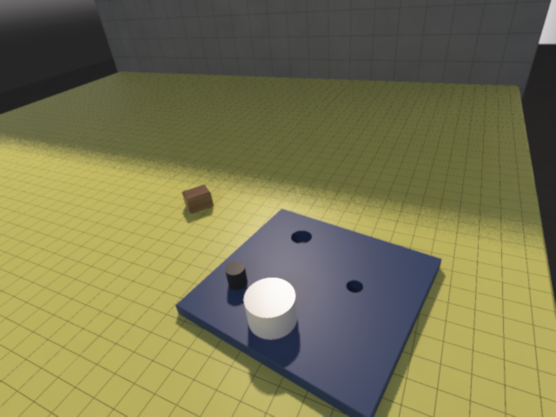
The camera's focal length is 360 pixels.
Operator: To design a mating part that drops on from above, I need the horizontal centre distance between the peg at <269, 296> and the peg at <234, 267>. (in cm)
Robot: 4 centimetres
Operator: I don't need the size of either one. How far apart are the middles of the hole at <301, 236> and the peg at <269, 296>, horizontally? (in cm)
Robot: 9 centimetres
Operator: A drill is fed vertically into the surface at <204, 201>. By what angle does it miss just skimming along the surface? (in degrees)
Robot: 0°
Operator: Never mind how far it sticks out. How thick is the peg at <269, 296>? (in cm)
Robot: 3 centimetres
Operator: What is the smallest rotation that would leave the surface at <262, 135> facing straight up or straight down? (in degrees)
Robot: 0°
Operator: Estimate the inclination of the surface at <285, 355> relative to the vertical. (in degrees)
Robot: 90°
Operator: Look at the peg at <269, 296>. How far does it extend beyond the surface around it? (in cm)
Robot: 2 centimetres
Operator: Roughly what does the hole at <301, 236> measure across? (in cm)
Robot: 2 centimetres
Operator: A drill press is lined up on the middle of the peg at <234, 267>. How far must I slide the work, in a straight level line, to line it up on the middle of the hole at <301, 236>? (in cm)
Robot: 7 centimetres
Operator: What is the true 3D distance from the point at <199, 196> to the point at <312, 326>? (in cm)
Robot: 19 centimetres
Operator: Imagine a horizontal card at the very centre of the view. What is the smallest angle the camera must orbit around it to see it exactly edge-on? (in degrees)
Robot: 34°
